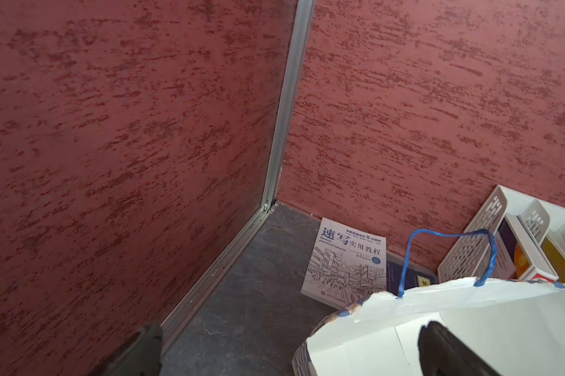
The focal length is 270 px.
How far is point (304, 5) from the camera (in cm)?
57.6
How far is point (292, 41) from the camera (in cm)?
61.3
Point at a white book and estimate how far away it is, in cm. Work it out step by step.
Location: (345, 276)
Opposite edges: (310, 257), (385, 280)
Size in pixels = sqrt((385 - 310)**2 + (280 - 257)**2) = 78 px
True size ~ 19.1 cm
Distance from the camera = focal length * true size / size in pixels = 270 * 19.1 / 78 = 66.1 cm
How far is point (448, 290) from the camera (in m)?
0.284
